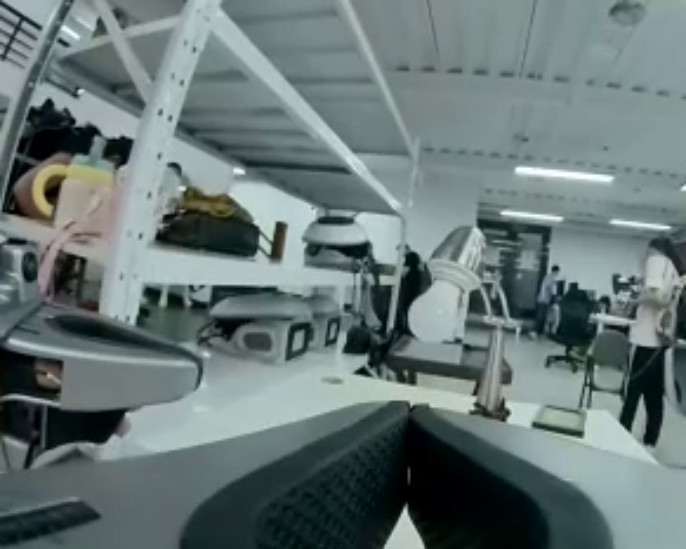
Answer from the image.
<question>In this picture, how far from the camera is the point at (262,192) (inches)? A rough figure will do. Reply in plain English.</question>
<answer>In camera coordinates, the point at (262,192) has a depth of 204 inches.</answer>
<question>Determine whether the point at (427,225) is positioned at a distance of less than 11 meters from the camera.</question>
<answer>Yep.</answer>
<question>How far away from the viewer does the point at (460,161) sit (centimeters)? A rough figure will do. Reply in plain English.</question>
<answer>The camera is separated from the point at (460,161) by 432 centimeters.</answer>
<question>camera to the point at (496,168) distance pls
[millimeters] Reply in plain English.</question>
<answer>In this image, the depth of the point at (496,168) is roughly 4151 millimeters.</answer>
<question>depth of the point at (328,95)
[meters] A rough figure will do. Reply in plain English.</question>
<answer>Along the camera's viewing axis, the point at (328,95) is 1.57 meters out.</answer>
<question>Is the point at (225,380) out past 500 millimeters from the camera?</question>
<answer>Yep.</answer>
